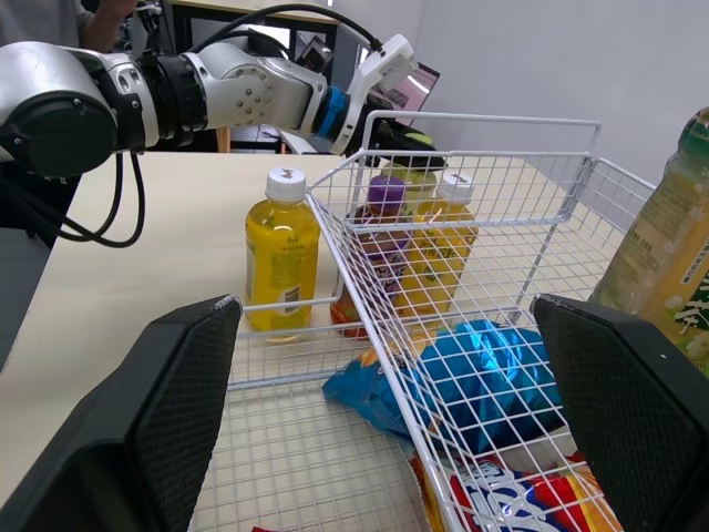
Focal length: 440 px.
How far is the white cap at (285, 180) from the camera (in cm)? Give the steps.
Physical size ≈ 2.5 cm
Endpoints: (284, 202), (287, 169)
Size in the image = √((287 - 284)² + (202 - 169)²) = 33 px
Distance = focal length × physical size / size in the image = 440 × 2.5 / 33 = 33.3 cm
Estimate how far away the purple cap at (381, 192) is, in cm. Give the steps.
Physical size ≈ 2.4 cm
Endpoints: (368, 191), (403, 195)
Size in the image = √((403 - 368)² + (195 - 191)²) = 35 px
Distance = focal length × physical size / size in the image = 440 × 2.4 / 35 = 30.2 cm
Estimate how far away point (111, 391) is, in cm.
6.0
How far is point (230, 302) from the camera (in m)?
0.09
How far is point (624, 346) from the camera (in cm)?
7.0
